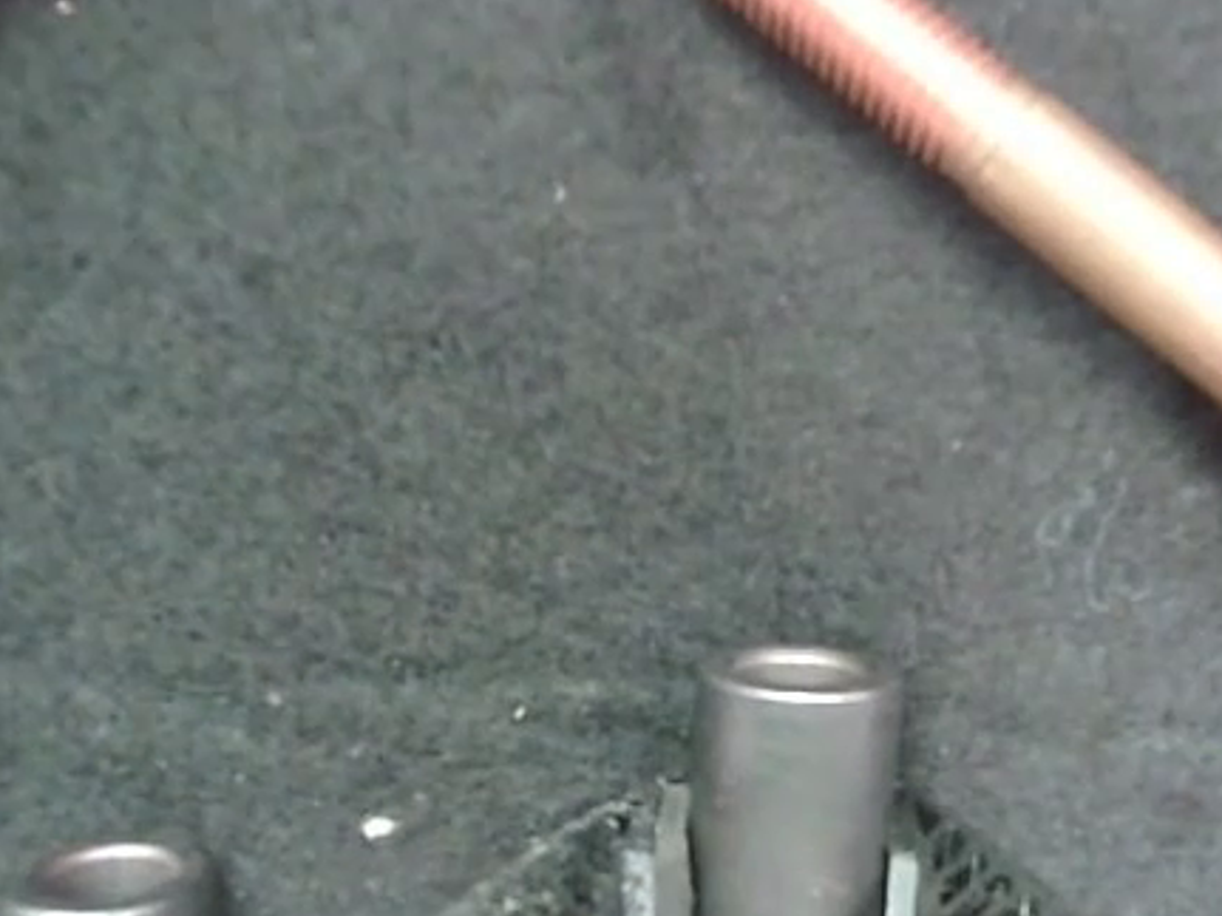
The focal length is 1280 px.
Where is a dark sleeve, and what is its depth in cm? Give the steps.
Position in the image: (795, 860)
Edges: (692, 859), (918, 862)
Apparent size = sqrt((918 - 692)**2 + (862 - 859)**2) = 226 px
Real size ~ 2.0 cm
Distance = focal length * real size / apparent size = 1280 * 2.0 / 226 = 11.3 cm
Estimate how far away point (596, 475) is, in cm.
11.4
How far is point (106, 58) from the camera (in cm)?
10.8
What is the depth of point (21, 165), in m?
0.11
